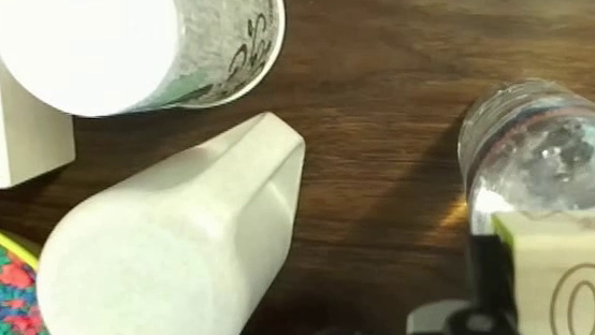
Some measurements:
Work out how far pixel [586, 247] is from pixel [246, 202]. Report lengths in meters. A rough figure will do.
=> ~0.18 m
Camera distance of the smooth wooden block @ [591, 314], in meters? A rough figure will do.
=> Maybe 0.15 m.
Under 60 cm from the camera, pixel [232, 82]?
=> Yes
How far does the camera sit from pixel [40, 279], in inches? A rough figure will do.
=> The depth is 12 in.
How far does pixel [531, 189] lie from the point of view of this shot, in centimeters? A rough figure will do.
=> Pixel [531, 189] sits about 21 cm away.
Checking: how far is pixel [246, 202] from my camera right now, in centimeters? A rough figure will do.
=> Maybe 31 cm.
